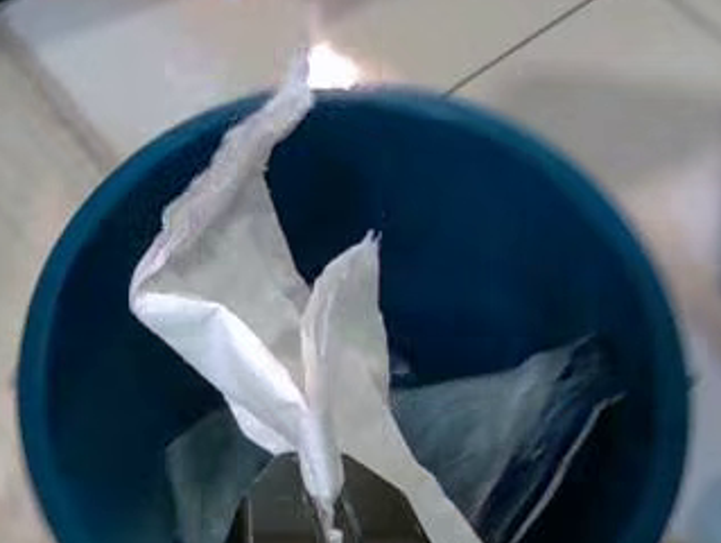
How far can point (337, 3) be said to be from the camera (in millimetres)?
891

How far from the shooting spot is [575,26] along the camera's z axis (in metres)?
0.887

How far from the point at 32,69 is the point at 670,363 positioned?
65.8 cm

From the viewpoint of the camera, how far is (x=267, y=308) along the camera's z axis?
0.402 feet

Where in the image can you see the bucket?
(80, 419)

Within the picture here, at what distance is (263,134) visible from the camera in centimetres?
12.7

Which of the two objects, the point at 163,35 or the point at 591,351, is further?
the point at 163,35

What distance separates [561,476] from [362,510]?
34.1 cm

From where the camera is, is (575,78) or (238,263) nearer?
(238,263)

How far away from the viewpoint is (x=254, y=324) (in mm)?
119

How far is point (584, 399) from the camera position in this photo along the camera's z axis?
17.35 inches

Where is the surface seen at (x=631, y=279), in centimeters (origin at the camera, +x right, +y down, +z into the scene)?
(11.6, 0.5, 41.9)

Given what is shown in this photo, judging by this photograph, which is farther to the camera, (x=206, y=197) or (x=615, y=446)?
(x=615, y=446)

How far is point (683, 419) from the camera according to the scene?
381 mm

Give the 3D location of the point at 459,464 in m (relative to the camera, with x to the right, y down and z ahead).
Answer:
(0.056, 0.111, 0.531)

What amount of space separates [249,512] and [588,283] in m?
0.382

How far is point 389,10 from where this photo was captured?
89.0 centimetres
